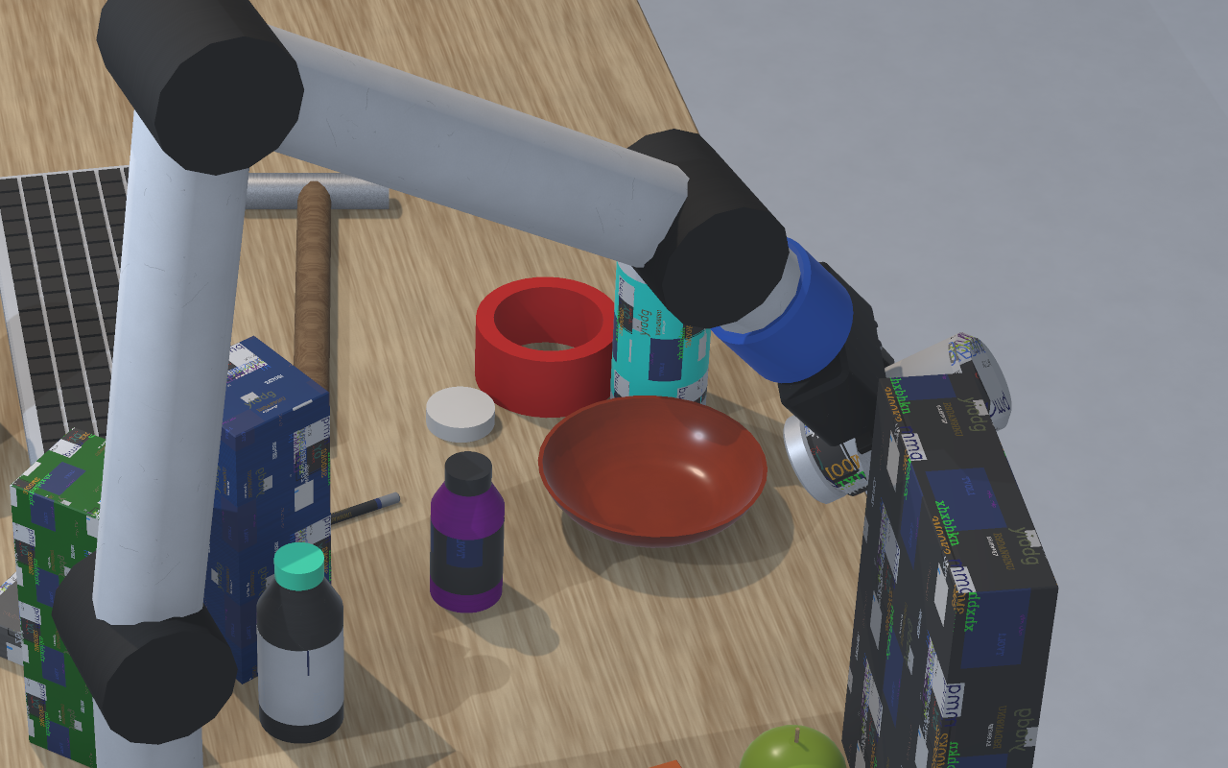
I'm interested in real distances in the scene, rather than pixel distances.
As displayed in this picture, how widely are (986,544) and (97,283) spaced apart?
855 millimetres

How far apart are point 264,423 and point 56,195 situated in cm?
56.6

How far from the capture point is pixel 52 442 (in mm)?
2443

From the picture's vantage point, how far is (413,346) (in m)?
2.575

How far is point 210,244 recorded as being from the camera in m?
1.876

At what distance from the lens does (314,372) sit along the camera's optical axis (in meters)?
2.503

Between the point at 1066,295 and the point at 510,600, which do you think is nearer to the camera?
the point at 510,600

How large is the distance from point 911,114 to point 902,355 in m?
0.472

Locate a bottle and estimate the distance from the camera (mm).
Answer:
(300,649), 2193 mm

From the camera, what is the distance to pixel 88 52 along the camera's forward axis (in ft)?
9.420

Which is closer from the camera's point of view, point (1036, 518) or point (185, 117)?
point (185, 117)

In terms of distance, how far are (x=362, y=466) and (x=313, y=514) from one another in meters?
0.218

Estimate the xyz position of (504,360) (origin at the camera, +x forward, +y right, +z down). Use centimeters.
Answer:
(249.7, -7.5, -1.6)

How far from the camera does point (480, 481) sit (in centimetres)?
229.3

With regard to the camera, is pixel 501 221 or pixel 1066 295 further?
pixel 1066 295

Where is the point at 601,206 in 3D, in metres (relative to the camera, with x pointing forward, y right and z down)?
(1.976, -0.007, -0.096)

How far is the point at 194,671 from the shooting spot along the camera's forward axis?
2.021m

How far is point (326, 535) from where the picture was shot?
226.6 cm

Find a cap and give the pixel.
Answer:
(460,414)
